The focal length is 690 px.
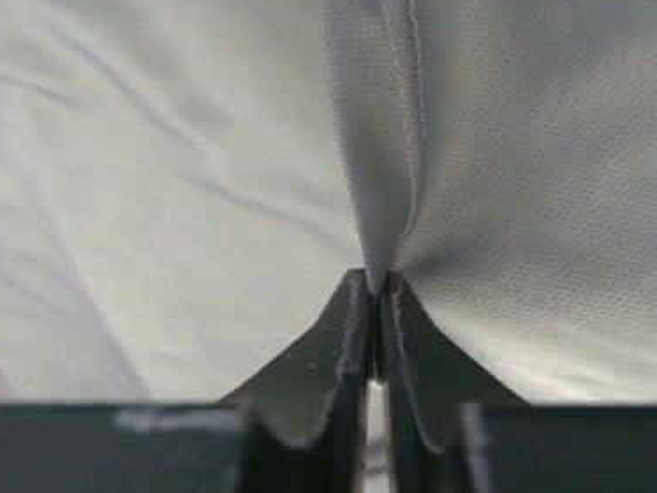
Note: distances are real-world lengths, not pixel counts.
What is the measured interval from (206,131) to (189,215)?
3.8 cm

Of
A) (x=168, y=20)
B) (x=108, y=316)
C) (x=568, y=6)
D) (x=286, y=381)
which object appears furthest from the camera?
(x=108, y=316)

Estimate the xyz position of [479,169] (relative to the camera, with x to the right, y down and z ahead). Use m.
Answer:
(0.034, -0.017, 0.151)

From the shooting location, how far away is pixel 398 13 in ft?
0.457

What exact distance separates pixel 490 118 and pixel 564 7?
0.090ft

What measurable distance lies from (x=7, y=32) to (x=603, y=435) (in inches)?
8.72

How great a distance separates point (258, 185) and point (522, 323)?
0.284 feet

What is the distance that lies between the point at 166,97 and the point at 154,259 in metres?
0.073

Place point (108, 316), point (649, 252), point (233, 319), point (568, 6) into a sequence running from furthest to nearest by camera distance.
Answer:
point (108, 316) → point (233, 319) → point (649, 252) → point (568, 6)

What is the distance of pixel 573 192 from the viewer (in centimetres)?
14.9

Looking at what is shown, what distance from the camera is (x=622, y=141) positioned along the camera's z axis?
0.139 meters

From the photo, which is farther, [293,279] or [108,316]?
[108,316]

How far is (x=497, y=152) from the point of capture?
14.8 centimetres

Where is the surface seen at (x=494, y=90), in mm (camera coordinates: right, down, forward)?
(35, -33, 142)

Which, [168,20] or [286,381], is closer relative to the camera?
[286,381]

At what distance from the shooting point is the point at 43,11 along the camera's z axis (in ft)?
0.653

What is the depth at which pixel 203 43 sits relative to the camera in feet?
0.600

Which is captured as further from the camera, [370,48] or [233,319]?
[233,319]

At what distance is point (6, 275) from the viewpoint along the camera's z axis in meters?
0.301

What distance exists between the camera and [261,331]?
24.8 cm

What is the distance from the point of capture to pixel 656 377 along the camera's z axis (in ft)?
0.564

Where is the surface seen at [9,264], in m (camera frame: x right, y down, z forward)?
(-0.131, 0.007, 0.296)

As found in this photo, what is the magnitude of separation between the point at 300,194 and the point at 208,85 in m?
0.040
